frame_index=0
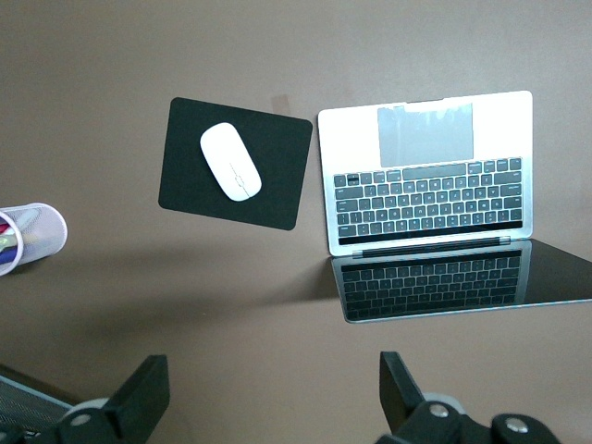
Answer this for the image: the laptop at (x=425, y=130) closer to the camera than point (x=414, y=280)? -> nope
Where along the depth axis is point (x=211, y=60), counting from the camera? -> 0.502 metres from the camera.
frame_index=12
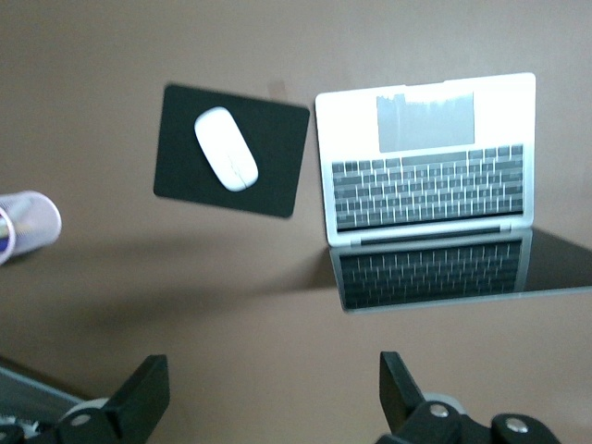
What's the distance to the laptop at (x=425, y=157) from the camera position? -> The camera is 0.506 metres from the laptop at (x=425, y=157).
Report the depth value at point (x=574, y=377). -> Approximately 0.568 metres.
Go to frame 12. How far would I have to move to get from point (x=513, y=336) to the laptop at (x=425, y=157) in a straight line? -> Best guess: 0.315 metres.
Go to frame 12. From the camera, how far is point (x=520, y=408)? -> Roughly 0.578 metres.
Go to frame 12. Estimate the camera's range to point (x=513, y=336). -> About 0.557 metres from the camera.
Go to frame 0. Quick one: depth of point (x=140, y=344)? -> Depth: 0.563 metres.
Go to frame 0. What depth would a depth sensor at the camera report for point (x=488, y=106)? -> Roughly 0.504 metres from the viewpoint.
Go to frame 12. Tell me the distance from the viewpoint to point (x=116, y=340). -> Looks like 0.561 metres.
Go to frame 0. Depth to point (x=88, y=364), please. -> Depth: 0.568 metres.
